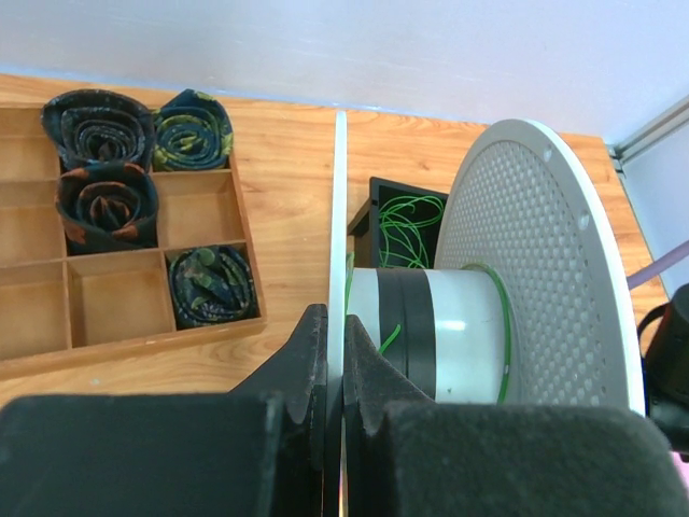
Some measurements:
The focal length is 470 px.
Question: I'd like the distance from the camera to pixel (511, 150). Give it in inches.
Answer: 6.4in

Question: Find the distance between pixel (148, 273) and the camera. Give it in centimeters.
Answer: 47.2cm

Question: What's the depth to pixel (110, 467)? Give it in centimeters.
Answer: 3.1cm

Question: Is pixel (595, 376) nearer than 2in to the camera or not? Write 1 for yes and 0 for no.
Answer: 0

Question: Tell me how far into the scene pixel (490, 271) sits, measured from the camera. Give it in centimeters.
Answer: 17.1cm

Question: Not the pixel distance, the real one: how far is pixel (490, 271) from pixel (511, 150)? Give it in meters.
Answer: 0.044m

